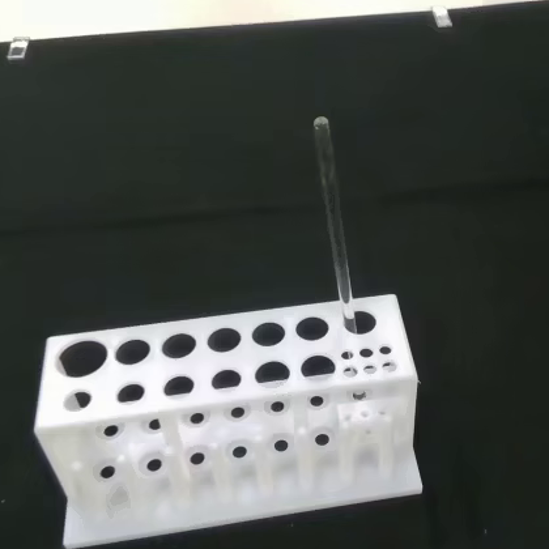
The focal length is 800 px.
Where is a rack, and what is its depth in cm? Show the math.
Pixel: (226, 425)
Edge pixels: (40, 445), (416, 391)
Apparent size = √((416 − 40)² + (445 − 391)²) = 380 px
Real size ≈ 22.9 cm
Depth = focal length × real size ÷ apparent size = 800 × 22.9 ÷ 380 = 48.2 cm
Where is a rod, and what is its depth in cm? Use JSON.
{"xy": [335, 222], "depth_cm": 45.9}
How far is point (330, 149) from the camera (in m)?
0.424
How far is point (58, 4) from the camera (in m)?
2.317
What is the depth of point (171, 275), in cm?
67.5
